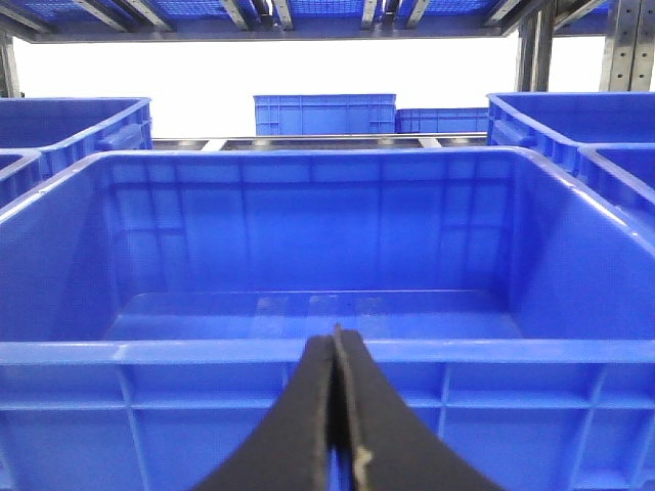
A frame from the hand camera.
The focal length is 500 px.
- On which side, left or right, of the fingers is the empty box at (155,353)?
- left
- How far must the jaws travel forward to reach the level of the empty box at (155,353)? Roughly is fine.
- 8 cm
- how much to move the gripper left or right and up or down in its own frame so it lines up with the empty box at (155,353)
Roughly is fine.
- 7 cm left, then 5 cm down
